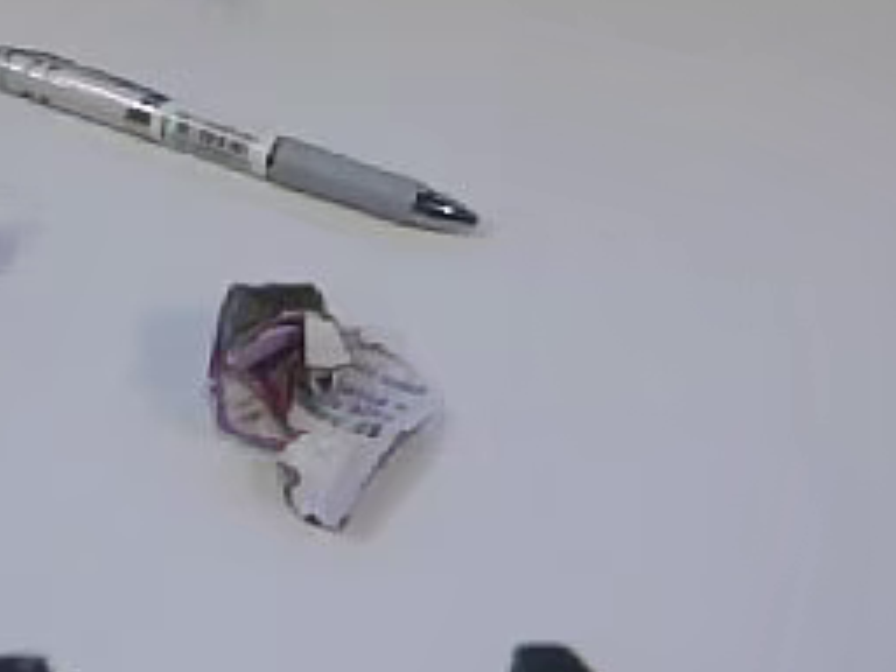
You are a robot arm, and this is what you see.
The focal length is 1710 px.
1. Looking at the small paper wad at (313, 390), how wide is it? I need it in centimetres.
3.4 centimetres
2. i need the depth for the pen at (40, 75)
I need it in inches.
18.1 inches
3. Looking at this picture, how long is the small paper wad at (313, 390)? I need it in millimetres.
48 millimetres
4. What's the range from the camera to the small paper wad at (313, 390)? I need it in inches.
15.3 inches
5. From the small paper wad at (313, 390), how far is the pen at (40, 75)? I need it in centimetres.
13.0 centimetres
